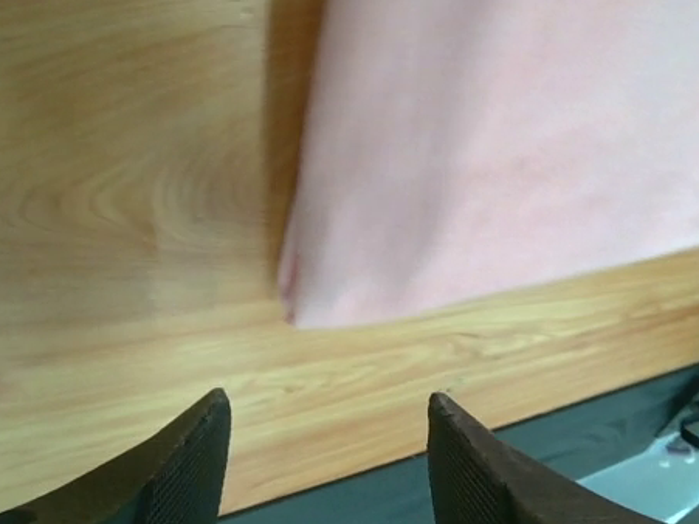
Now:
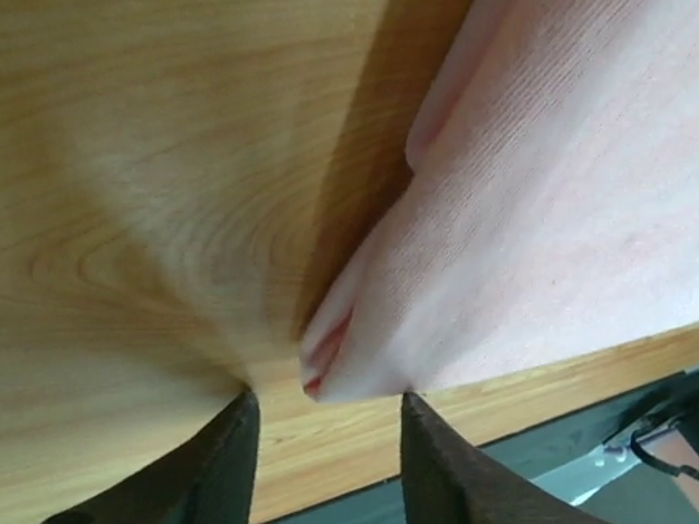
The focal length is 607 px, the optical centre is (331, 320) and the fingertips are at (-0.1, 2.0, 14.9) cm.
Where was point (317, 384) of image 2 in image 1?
[293, 311]
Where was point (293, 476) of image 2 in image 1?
[310, 437]
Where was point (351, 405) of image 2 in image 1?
[345, 351]
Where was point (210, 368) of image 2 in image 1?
[208, 302]
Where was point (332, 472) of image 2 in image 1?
[352, 436]
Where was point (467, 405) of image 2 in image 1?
[473, 370]
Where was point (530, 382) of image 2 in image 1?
[536, 348]
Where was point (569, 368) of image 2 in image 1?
[575, 335]
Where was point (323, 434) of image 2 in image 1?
[330, 388]
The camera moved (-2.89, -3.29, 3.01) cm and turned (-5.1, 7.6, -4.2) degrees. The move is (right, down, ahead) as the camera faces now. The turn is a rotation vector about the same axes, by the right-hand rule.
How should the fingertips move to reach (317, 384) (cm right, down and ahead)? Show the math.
Match in image 1: (293, 311)
Lens distortion: small
Corrected for the turn = (293, 311) rotated by (5.1, -7.6, 4.2) degrees = (213, 250)
Disparity in y = 250 − 384 = -134 px
Pixels from centre = 250 − 320 = -70 px
Depth = (focal length × move down − pixels from centre × move ahead) / disparity = (607 × (-3.29) − (-70) × 3.01) / (-134) = (-1997.03 − (-210.7)) / (-134) = -1786.33 / (-134) = 13.3 cm
Right of the camera = (x − centre x) × depth / focal length = (317 − 331) × 13.3 / 607 = -0.3 cm
Down from the camera = (y − centre y) × depth / focal length = (384 − 320) × 13.3 / 607 = 1.4 cm
From the fingertips = (right, down, depth) − fingertips = (-0.3, 1.4, 13.3) − (-0.1, 2.0, 14.9) = (-0.2, -0.6, -1.6) cm
Would closing now pinch that exact spot? maybe
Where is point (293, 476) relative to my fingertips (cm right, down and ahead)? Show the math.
Match in image 1: (310, 437)
Lens distortion: small
Corrected for the turn = (310, 437) rotated by (5.1, -7.6, 4.2) degrees = (223, 378)
Disparity in y = 378 − 476 = -98 px
Pixels from centre = 378 − 320 = 58 px
Depth = (focal length × move down − pixels from centre × move ahead) / disparity = (607 × (-3.29) − 58 × 3.01) / (-98) = (-1997.03 − 174.58) / (-98) = -2171.61 / (-98) = 22.2 cm
Right of the camera = (x − centre x) × depth / focal length = (293 − 331) × 22.2 / 607 = -1.4 cm
Down from the camera = (y − centre y) × depth / focal length = (476 − 320) × 22.2 / 607 = 5.7 cm
From the fingertips = (right, down, depth) − fingertips = (-1.4, 5.7, 22.2) − (-0.1, 2.0, 14.9) = (-1.3, 3.7, 7.3) cm
Would closing now pinch that exact spot? no
